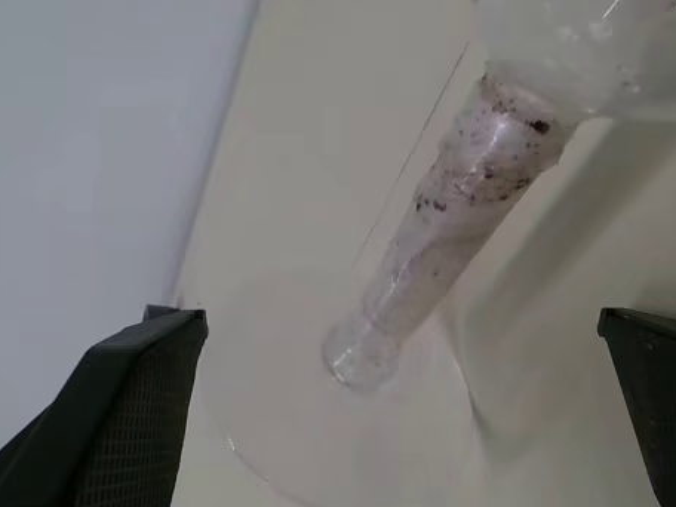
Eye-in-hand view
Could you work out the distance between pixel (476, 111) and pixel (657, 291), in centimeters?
5.0
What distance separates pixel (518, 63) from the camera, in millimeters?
86
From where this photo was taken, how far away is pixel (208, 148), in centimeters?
65.8
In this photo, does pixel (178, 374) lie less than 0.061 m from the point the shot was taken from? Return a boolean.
False
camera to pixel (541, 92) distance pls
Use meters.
0.087
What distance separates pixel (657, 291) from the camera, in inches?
4.3
